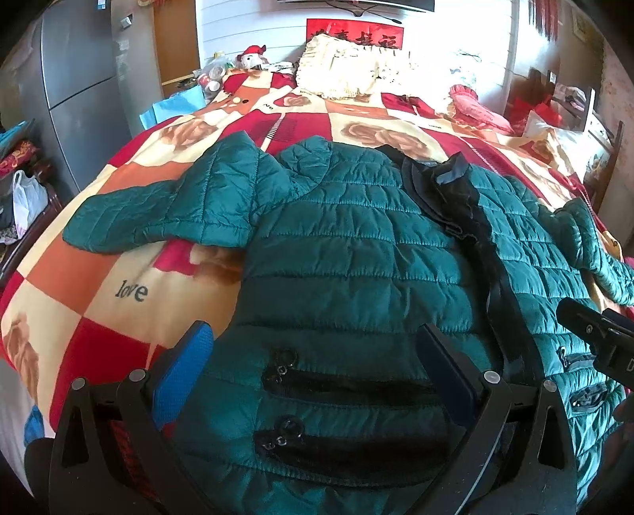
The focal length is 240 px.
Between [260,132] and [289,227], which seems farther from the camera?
[260,132]

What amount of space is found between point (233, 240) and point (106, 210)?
265 millimetres

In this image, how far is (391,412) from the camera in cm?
11.7

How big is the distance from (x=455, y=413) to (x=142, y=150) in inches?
26.68

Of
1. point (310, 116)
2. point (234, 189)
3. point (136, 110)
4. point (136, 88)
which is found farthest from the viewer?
point (136, 110)

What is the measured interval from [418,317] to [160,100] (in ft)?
6.182

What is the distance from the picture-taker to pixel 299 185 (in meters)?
0.269

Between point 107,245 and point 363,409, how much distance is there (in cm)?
34.0

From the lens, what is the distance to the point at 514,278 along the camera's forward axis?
18.7 cm

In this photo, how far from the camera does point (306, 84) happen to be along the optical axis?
828mm

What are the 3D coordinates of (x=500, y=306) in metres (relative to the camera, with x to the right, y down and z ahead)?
(0.167, 0.042, 0.167)

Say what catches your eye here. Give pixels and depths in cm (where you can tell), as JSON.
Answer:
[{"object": "teal quilted jacket", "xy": [357, 254], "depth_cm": 20.4}, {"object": "pink cushion", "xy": [476, 107], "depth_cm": 75.9}, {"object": "plastic bag", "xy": [28, 200]}, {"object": "grey fridge", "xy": [71, 79]}]

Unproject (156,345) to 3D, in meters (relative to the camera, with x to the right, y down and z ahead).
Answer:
(-0.136, 0.075, 0.171)

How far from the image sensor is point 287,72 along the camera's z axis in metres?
0.834

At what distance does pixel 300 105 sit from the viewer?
0.670 m

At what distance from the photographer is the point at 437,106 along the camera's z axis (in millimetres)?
845

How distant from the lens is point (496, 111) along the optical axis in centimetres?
88.9

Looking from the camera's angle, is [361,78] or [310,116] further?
[361,78]
